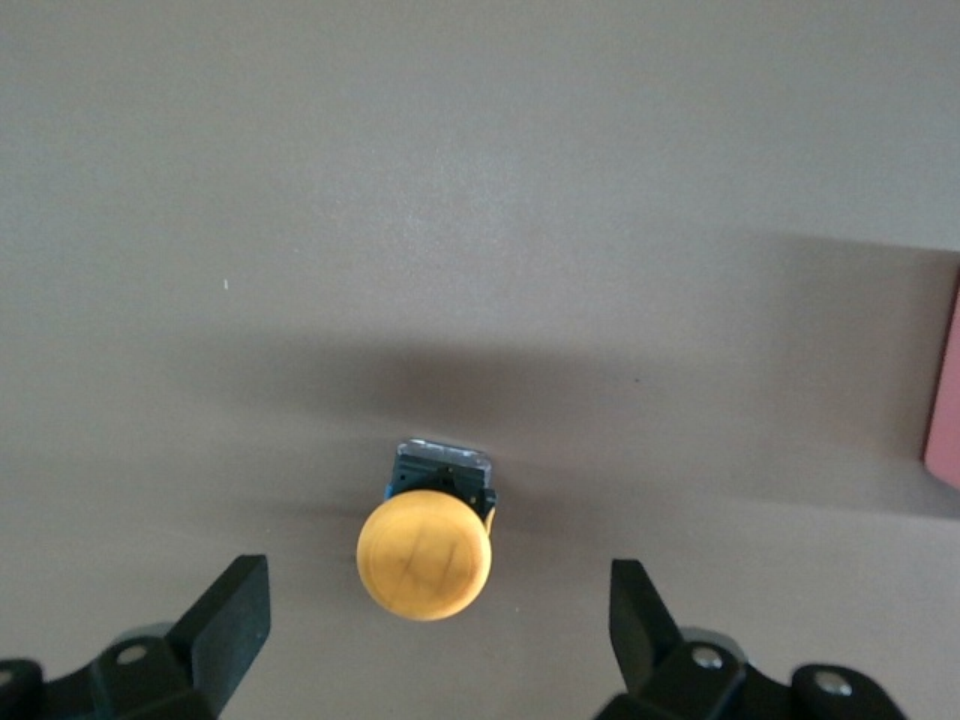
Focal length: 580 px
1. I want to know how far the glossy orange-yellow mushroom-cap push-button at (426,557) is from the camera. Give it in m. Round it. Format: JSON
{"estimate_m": 0.16}
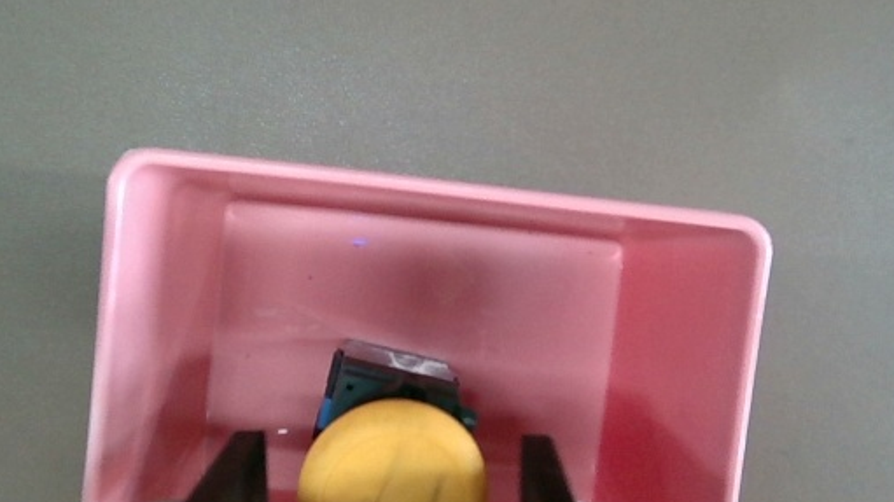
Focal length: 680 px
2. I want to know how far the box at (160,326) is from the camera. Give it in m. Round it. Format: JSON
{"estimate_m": 0.16}
